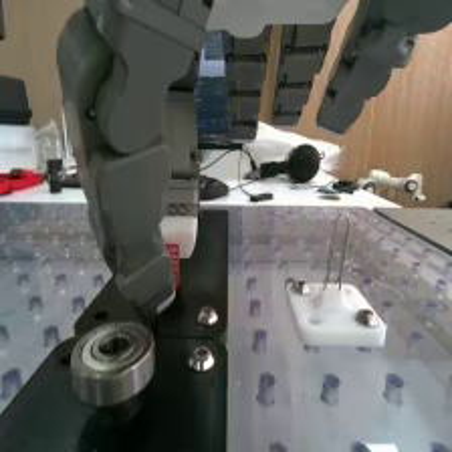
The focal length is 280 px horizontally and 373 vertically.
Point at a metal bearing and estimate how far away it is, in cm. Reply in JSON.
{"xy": [111, 364], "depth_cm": 7.8}
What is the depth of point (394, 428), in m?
0.091
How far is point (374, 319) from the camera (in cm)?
12.7
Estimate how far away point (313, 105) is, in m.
2.426
